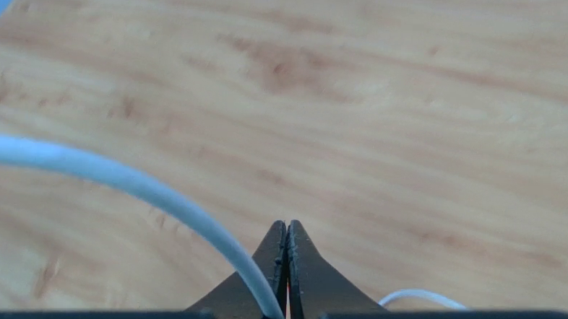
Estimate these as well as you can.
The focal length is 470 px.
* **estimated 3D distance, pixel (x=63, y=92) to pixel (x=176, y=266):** 26 cm.
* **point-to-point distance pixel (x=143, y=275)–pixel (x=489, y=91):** 32 cm.
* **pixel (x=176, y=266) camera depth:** 38 cm.
